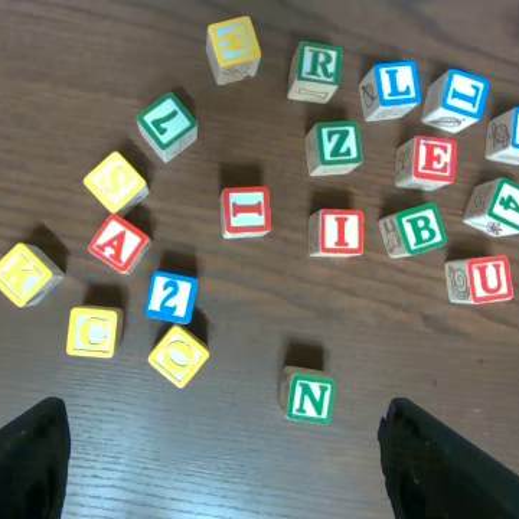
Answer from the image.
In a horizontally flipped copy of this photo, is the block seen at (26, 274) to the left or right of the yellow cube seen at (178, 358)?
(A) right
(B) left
(A) right
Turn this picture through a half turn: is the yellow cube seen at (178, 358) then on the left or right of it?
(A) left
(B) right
(B) right
